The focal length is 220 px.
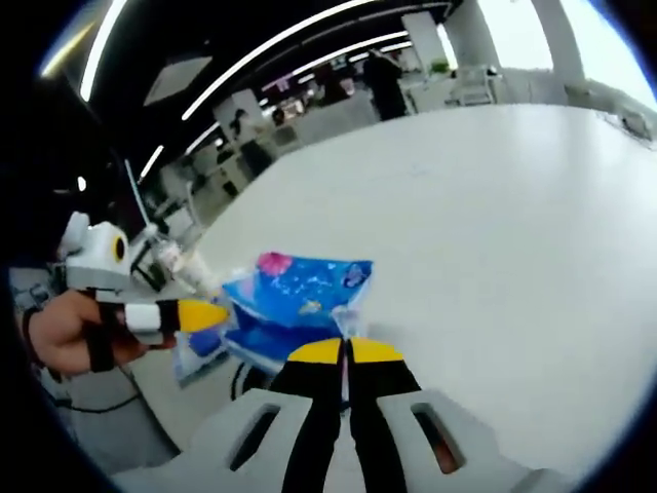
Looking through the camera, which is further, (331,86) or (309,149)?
(331,86)

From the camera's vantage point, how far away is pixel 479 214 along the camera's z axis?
9.85 inches

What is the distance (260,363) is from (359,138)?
835 mm

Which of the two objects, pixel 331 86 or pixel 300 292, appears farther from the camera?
pixel 331 86

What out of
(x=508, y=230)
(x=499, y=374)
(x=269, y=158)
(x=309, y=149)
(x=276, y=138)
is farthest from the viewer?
(x=269, y=158)

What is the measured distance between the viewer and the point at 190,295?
398 mm

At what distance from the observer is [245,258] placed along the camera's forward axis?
41.4cm

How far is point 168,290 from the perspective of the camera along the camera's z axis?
47.7 cm

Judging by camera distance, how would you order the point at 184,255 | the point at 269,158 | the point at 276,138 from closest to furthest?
the point at 184,255 < the point at 276,138 < the point at 269,158

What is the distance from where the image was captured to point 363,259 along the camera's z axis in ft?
0.923

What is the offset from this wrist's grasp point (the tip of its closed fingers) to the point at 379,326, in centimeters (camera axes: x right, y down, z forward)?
(3.0, 2.8, 7.3)

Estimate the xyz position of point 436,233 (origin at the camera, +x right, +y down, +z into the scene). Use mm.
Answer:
(128, -10, 260)

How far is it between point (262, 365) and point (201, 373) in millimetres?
182

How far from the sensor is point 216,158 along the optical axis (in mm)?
3916

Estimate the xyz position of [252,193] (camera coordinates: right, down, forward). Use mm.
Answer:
(-337, -188, 799)

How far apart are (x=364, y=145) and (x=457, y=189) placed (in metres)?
0.454

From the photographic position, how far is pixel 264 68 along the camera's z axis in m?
3.090

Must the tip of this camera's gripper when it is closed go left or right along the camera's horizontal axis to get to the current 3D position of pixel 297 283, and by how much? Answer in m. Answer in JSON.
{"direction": "left", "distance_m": 0.046}

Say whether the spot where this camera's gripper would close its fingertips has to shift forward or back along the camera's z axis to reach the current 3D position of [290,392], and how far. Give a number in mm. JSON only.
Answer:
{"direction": "back", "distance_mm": 67}

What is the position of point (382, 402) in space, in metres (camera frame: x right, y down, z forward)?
(0.015, 0.053, 0.056)

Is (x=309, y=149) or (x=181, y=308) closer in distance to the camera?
(x=181, y=308)

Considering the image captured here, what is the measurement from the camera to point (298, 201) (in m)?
0.519

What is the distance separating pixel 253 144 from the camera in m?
3.061

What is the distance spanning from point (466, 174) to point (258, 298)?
0.380m

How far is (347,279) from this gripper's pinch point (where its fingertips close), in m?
0.040

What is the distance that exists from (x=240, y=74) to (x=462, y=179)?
477.5 cm

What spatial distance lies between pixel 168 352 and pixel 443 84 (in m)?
3.551
